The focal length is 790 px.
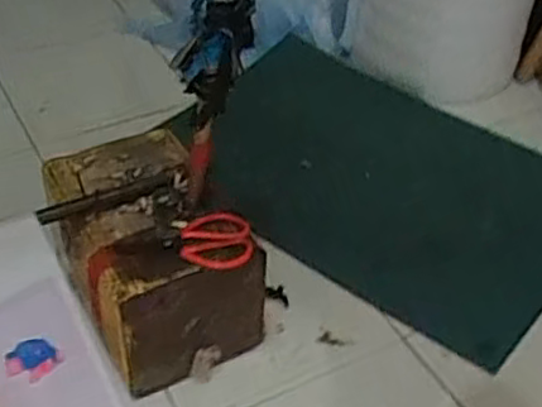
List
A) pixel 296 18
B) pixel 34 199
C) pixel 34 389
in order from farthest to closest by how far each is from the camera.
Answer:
pixel 296 18, pixel 34 199, pixel 34 389

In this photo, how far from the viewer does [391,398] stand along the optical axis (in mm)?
1254

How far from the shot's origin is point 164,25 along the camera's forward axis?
6.217 ft

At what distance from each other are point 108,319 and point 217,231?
0.207 metres

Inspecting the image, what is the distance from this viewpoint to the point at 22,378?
3.619 ft

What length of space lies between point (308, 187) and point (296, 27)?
1.748 ft

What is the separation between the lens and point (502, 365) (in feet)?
4.243

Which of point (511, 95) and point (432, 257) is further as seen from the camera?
point (511, 95)

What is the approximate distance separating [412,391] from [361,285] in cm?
41.2

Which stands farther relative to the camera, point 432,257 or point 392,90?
point 392,90

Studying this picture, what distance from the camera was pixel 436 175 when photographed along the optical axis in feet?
5.947

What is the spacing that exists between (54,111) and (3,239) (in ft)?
2.155

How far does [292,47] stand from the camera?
2004mm

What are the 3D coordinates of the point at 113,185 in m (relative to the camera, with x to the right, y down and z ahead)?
(-0.253, -0.029, 1.252)

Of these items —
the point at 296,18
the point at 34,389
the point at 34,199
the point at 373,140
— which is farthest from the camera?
the point at 296,18

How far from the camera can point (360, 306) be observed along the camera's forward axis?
1.388 meters

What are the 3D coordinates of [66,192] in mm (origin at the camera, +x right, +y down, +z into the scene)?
(-328, -17, 1248)

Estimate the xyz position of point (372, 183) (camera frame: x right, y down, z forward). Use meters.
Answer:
(0.229, -0.044, 1.791)

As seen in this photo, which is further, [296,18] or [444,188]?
[296,18]

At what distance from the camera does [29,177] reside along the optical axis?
5.497 feet

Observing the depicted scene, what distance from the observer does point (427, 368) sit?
129.4cm

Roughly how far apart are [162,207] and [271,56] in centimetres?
89.6

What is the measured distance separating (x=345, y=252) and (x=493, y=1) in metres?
0.670
